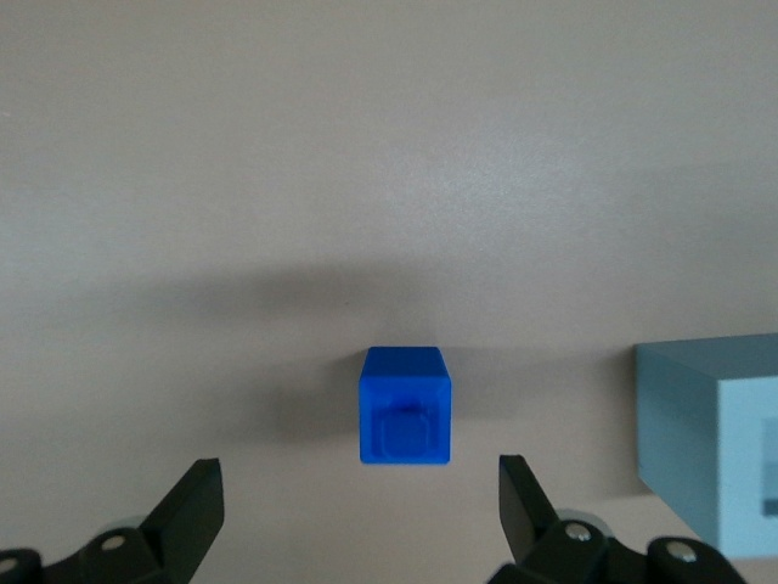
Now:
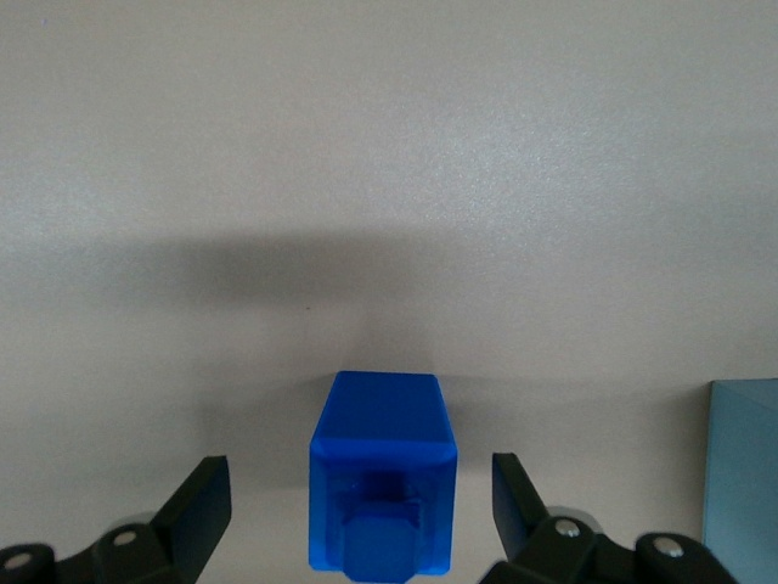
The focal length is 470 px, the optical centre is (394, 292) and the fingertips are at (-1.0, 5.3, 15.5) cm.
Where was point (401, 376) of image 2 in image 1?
[414, 348]
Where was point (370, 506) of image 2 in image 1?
[397, 412]
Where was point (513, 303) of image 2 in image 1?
[490, 294]
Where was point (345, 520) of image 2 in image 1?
[383, 417]
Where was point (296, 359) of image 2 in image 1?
[339, 340]
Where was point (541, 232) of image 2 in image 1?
[507, 244]
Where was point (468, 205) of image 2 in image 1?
[455, 227]
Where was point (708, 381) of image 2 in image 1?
[632, 344]
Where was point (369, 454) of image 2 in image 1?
[396, 385]
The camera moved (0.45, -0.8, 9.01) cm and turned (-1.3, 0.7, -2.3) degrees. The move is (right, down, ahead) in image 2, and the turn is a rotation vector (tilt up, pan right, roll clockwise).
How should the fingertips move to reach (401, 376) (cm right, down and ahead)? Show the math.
Match in image 1: (414, 348)
Lens distortion: small
Without the rotation = (414, 348) rotated by (1.3, -0.7, 2.3) degrees = (406, 338)
Parallax in y = 338 - 376 = -38 px
Pixels from centre = 338 - 292 = 46 px
Depth = (focal length * move down - pixels from centre * move ahead) / parallax = (470 * (-0.8) - 46 * 9.01) / (-38) = (-376 - 414.46) / (-38) = -790.46 / (-38) = 20.8 cm
Right of the camera = (x - centre x) * depth / focal length = (401 - 394) * 20.8 / 470 = 0.3 cm
Down from the camera = (y - centre y) * depth / focal length = (376 - 292) * 20.8 / 470 = 3.7 cm
Offset = (right, down, depth) - fingertips = (0.3, 3.7, 20.8) - (-1.0, 5.3, 15.5) = (1.3, -1.6, 5.3) cm
Between the fingers? no
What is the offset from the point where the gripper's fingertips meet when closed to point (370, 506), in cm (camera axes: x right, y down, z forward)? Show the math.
Match in image 1: (397, 412)
Lens distortion: small
Without the rotation = (397, 412) rotated by (1.3, -0.7, 2.3) degrees = (387, 401)
Parallax in y = 401 - 506 = -105 px
Pixels from centre = 401 - 292 = 109 px
Depth = (focal length * move down - pixels from centre * move ahead) / parallax = (470 * (-0.8) - 109 * 9.01) / (-105) = (-376 - 982.09) / (-105) = -1358.09 / (-105) = 12.9 cm
Right of the camera = (x - centre x) * depth / focal length = (370 - 394) * 12.9 / 470 = -0.7 cm
Down from the camera = (y - centre y) * depth / focal length = (506 - 292) * 12.9 / 470 = 5.9 cm
Offset = (right, down, depth) - fingertips = (-0.7, 5.9, 12.9) - (-1.0, 5.3, 15.5) = (0.3, 0.6, -2.6) cm
Between the fingers? maybe
